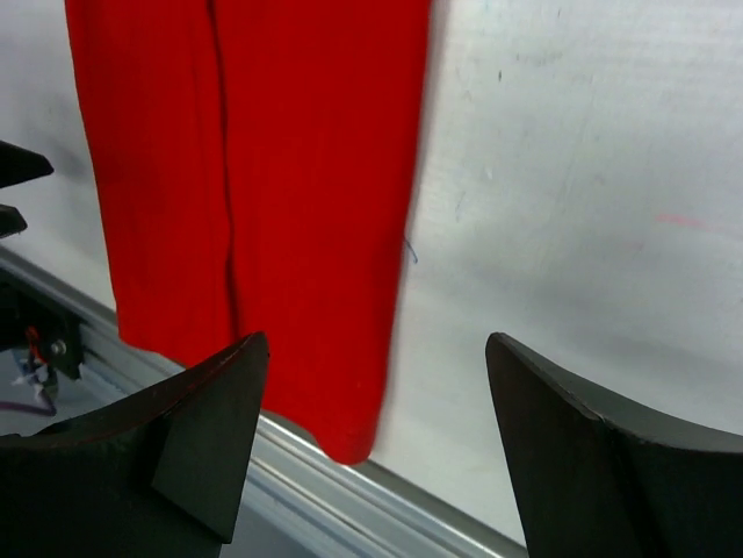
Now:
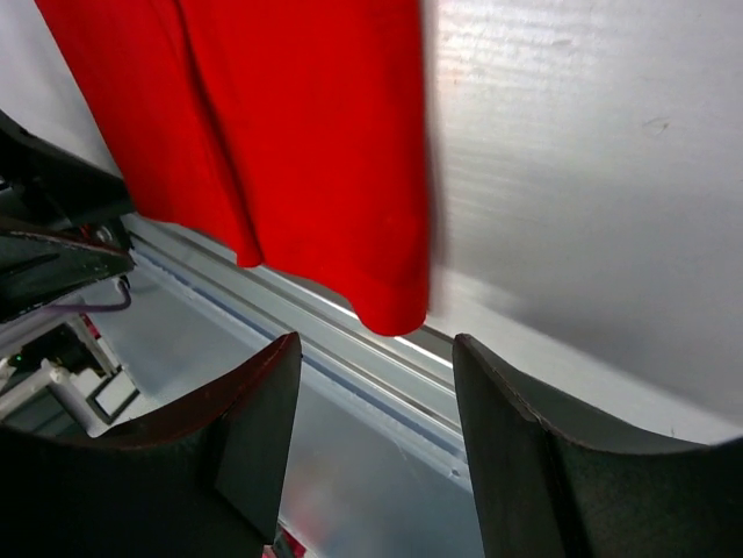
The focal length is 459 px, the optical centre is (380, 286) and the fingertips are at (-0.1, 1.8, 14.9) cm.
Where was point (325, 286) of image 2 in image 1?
[290, 420]
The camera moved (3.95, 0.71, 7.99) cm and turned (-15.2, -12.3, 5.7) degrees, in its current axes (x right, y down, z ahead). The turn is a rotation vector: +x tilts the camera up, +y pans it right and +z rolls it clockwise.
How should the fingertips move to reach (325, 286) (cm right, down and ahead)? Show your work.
Same point in image 1: (290, 420)
Lens distortion: small
Without the rotation = (290, 420) rotated by (15.2, 12.3, -5.7) degrees = (399, 296)
Disparity in x = 399 - 325 = 74 px
Pixels from centre = 399 - 380 = 19 px
Depth = (focal length * move right - pixels from centre * move ahead) / disparity = (459 * 3.95 - 19 * 7.99) / 74 = (1813.05 - 151.81) / 74 = 1661.24 / 74 = 22.4 cm
Right of the camera = (x - centre x) * depth / focal length = (325 - 380) * 22.4 / 459 = -2.7 cm
Down from the camera = (y - centre y) * depth / focal length = (286 - 286) * 22.4 / 459 = 0.0 cm
From the fingertips = (right, down, depth) - fingertips = (-2.7, 0.0, 22.4) - (-0.1, 1.8, 14.9) = (-2.6, -1.8, 7.5) cm
Between the fingers? no
